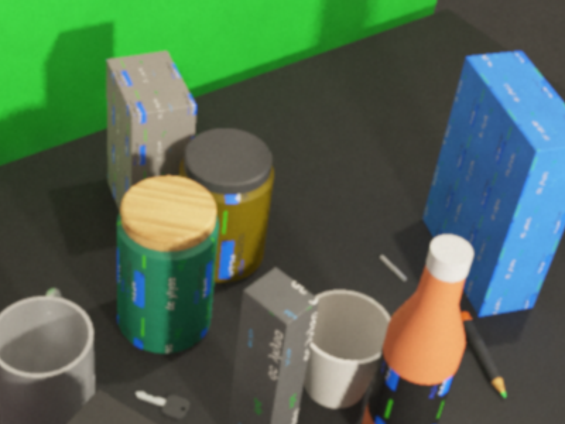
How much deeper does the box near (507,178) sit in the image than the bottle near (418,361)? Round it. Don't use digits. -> Fourteen centimetres
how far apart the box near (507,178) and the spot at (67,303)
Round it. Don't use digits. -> Forty centimetres
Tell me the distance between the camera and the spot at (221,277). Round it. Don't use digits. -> Ninety-eight centimetres
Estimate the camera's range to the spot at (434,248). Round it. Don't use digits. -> Seventy-three centimetres
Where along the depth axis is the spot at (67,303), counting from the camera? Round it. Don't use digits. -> Eighty-two centimetres
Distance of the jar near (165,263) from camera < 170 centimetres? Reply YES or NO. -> YES
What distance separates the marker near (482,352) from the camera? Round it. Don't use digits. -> Ninety-five centimetres
